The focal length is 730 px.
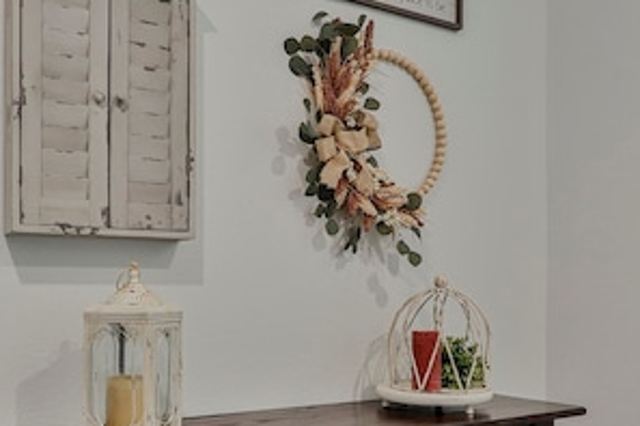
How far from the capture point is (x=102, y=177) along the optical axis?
1.51 m

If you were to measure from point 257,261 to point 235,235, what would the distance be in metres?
0.09

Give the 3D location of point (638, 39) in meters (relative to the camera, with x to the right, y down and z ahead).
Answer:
(0.93, -0.50, 2.32)

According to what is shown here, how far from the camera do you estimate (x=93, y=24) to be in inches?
60.1

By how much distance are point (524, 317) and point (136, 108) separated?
147 cm

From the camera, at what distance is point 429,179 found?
2.17 metres

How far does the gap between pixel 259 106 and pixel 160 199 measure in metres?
0.42

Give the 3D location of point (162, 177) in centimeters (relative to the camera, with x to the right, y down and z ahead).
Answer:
(-35, -8, 160)

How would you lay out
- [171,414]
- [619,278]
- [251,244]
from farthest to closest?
[619,278] → [251,244] → [171,414]

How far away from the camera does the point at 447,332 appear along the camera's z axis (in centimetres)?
222

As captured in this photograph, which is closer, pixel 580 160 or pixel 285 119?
pixel 285 119

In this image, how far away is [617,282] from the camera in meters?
2.29

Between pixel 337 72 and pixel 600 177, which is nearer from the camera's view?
pixel 337 72

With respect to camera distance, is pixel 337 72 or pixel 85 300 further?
pixel 337 72

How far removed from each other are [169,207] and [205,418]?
500mm

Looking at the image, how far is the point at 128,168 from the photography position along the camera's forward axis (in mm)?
1549

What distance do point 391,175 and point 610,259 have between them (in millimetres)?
760

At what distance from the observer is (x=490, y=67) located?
95.1 inches

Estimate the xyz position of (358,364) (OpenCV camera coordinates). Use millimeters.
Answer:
(105, 423, 1995)

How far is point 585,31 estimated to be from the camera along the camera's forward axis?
2.47m

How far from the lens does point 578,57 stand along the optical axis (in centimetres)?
248

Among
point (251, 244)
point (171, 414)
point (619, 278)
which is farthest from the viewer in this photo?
point (619, 278)

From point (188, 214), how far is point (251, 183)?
0.26 meters
